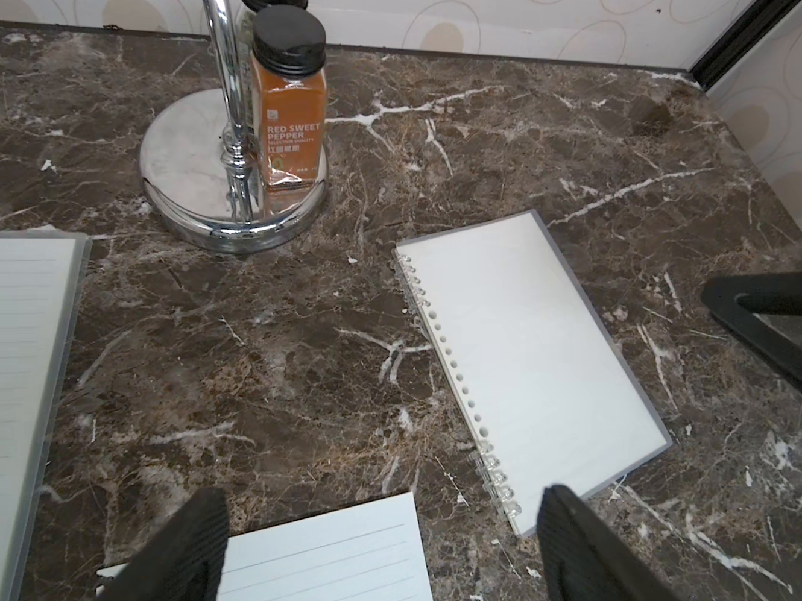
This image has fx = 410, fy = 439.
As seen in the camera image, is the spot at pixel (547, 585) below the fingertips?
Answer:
Yes.
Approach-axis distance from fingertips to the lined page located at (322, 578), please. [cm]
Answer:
7.2 cm.
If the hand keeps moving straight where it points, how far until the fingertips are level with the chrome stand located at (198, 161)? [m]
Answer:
0.251 m.
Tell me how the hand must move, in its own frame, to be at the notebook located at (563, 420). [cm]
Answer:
Right: 13.6 cm / down: 13.4 cm / forward: 16.2 cm.
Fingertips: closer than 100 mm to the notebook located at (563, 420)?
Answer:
No.
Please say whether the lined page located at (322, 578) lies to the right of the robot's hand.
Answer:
No.
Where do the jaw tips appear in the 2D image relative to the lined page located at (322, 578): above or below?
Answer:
Above.
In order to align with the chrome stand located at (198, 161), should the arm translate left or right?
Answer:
Left.
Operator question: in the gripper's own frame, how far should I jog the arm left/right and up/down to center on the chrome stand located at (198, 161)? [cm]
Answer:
Left: 13.8 cm / up: 2.4 cm.
